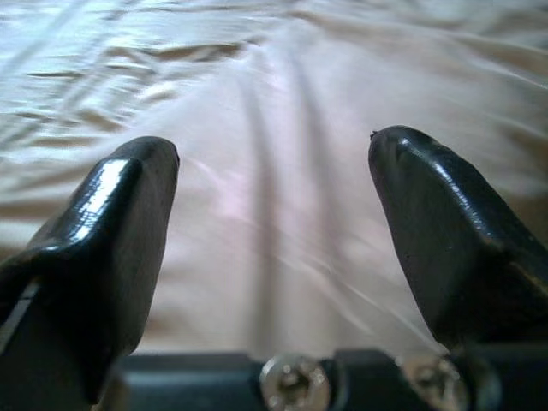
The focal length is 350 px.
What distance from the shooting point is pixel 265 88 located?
0.300 metres

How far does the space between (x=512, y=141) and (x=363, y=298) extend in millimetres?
137

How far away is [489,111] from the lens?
217 millimetres

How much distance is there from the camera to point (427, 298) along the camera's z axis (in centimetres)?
7.1

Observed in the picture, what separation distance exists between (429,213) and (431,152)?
0.52 inches

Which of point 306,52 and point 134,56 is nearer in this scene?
point 306,52

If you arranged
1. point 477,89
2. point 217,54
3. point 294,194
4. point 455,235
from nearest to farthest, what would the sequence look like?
point 455,235 < point 294,194 < point 477,89 < point 217,54

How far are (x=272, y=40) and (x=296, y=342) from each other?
0.344 metres

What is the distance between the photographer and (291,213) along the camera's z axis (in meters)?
0.183

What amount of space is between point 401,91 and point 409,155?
196mm

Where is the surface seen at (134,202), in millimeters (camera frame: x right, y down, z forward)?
(-25, 0, 64)

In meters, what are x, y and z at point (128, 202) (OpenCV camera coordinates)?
(-0.026, 0.000, 0.063)

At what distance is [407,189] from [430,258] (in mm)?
16

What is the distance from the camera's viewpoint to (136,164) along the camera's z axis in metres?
0.070

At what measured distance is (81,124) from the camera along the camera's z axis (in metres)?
0.352

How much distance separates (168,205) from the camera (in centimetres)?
8.9

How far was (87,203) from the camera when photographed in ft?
0.197

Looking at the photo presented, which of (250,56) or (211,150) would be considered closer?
(211,150)

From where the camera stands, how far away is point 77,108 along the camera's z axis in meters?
0.377

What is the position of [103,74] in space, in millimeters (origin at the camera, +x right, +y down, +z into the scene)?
(-205, -158, 423)

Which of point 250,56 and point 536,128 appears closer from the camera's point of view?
point 536,128

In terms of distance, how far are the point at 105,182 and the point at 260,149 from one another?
6.79 inches

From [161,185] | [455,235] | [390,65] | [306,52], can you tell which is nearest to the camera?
[455,235]
